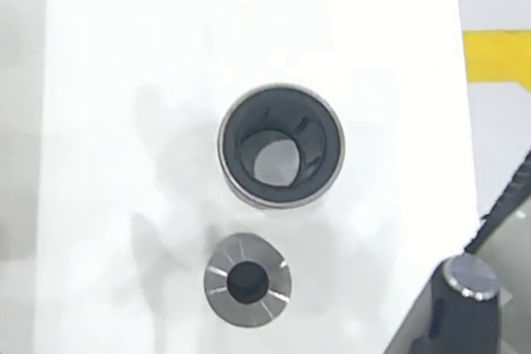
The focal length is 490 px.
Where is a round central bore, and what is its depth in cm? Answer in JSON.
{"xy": [247, 280], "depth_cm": 21.0}
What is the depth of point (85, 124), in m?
0.28
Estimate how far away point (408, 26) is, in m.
0.28
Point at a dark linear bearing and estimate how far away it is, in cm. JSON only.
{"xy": [270, 114], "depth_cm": 22.7}
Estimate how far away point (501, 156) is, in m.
0.88
